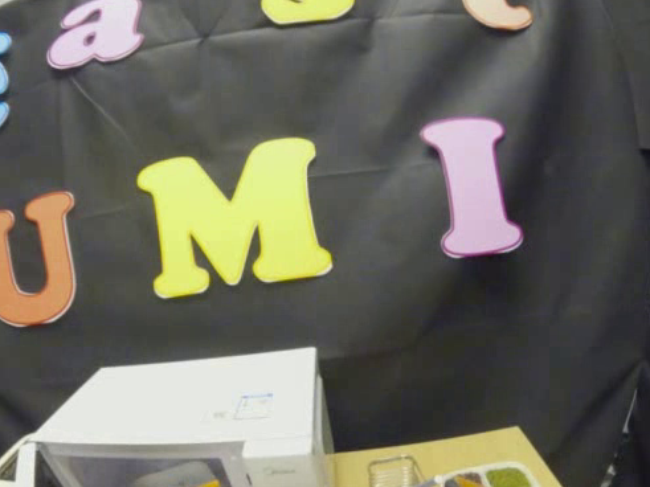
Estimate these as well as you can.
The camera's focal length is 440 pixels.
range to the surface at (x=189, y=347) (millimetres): 826
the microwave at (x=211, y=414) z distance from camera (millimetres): 500
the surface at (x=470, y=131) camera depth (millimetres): 783
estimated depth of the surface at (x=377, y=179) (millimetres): 807
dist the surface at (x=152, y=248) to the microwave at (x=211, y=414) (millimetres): 443
